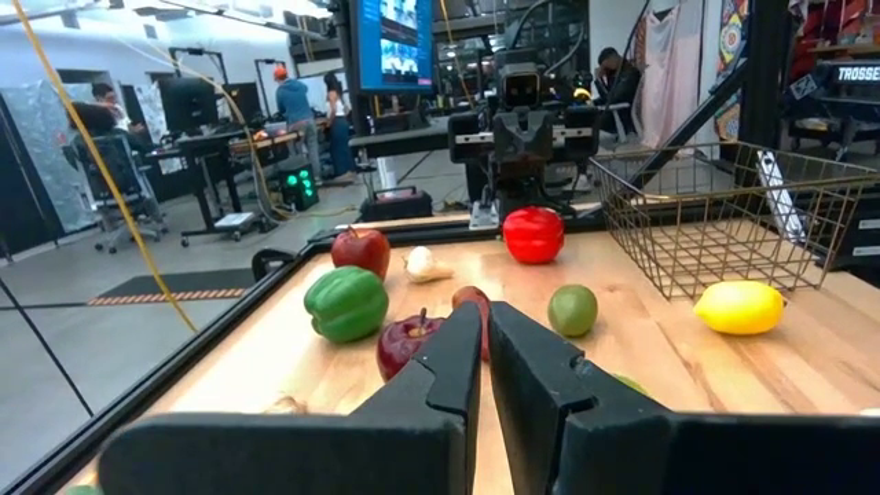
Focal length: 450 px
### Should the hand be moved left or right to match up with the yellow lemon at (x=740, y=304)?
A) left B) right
B

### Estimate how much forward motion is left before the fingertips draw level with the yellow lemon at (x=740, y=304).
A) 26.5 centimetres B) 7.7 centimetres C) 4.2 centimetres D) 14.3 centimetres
A

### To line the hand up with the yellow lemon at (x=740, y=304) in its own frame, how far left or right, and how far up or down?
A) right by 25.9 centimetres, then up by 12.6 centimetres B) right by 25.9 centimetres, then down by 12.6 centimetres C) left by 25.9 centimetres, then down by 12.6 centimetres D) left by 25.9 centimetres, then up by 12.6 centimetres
B

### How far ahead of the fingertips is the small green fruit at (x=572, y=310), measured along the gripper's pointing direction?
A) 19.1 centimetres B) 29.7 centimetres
B

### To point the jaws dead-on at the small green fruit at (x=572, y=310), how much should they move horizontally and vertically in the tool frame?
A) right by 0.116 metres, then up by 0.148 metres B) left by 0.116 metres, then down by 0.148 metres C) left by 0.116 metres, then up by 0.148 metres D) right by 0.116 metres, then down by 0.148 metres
D

